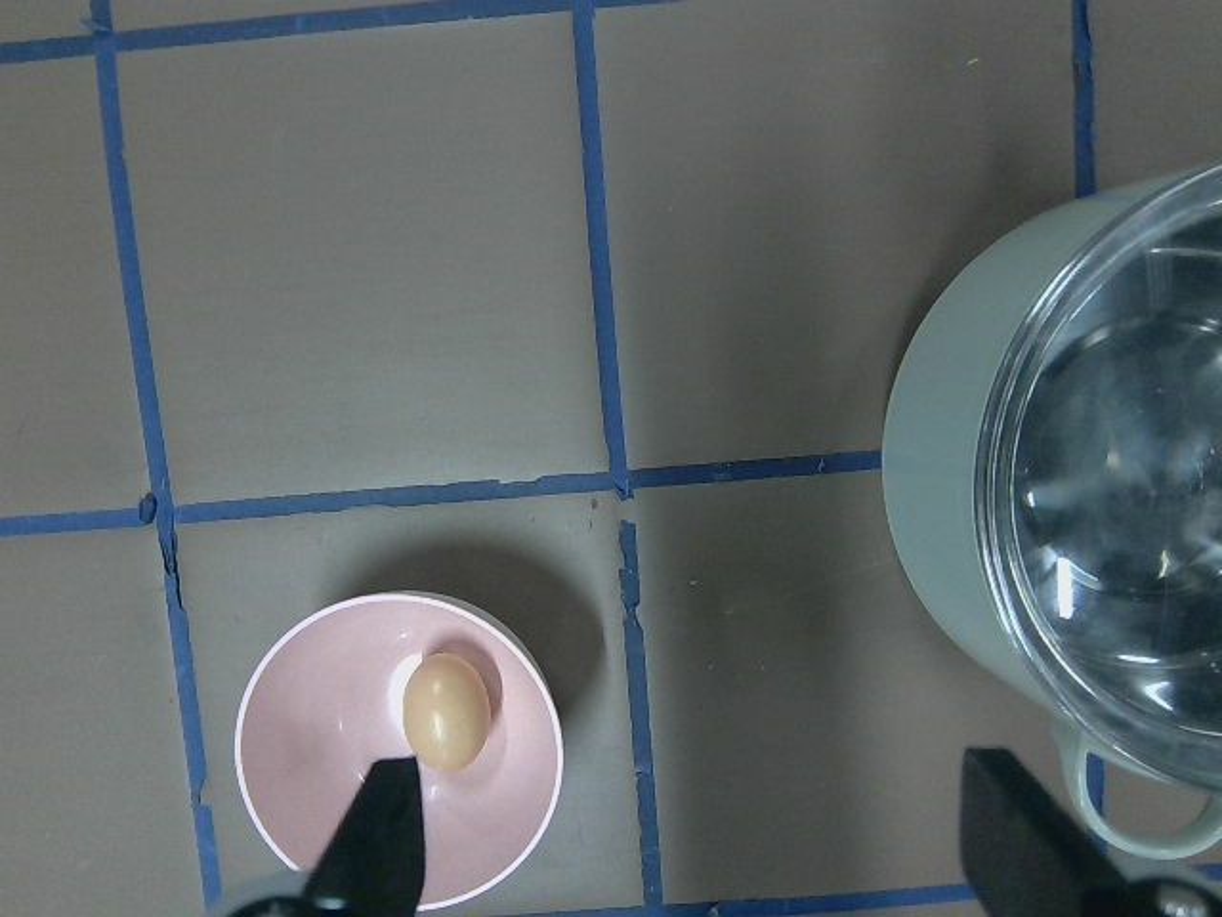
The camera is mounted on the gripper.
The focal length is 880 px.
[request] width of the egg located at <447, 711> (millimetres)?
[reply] 42 mm
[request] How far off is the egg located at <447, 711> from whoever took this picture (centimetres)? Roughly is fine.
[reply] 43 cm
